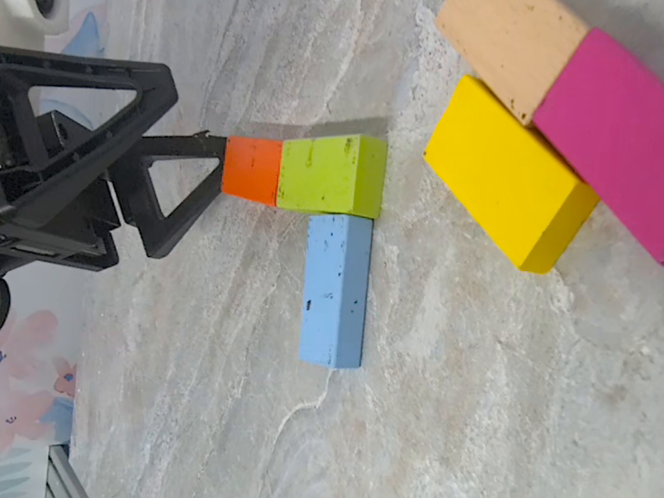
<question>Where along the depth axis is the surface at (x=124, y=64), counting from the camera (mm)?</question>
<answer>273 mm</answer>
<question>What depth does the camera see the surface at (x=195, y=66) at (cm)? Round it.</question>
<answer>43 cm</answer>
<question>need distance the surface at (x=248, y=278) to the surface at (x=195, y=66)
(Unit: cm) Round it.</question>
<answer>15 cm</answer>
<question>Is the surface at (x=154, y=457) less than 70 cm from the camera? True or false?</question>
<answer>True</answer>
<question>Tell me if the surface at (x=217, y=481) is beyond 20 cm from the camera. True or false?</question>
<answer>True</answer>
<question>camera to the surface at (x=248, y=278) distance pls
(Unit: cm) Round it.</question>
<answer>35 cm</answer>
